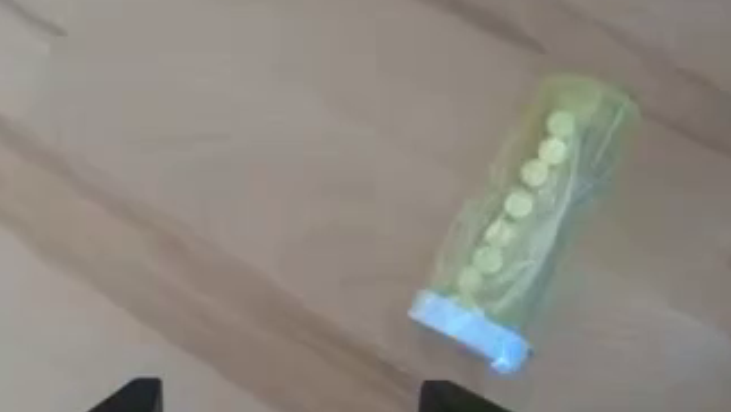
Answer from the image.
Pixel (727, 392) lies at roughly 18.4 cm from the camera.
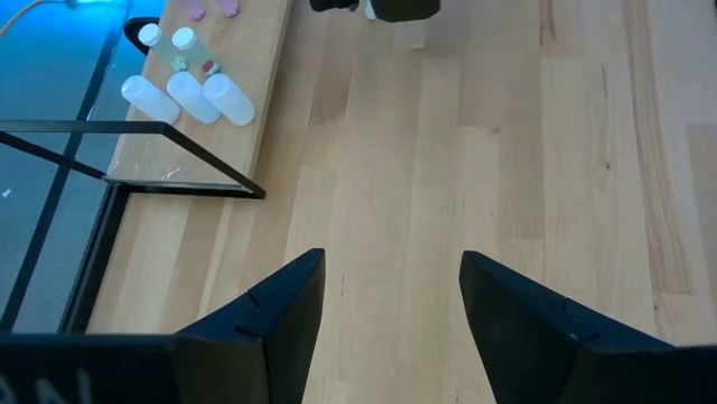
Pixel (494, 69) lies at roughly 44.4 cm from the camera.
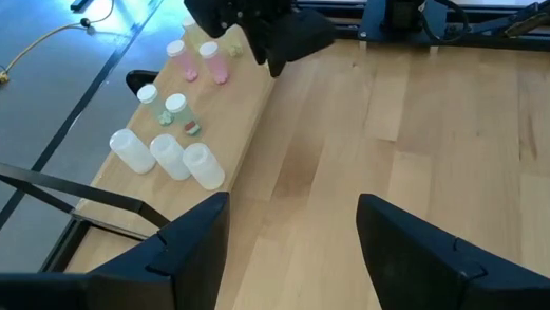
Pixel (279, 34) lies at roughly 33.3 cm from the camera.
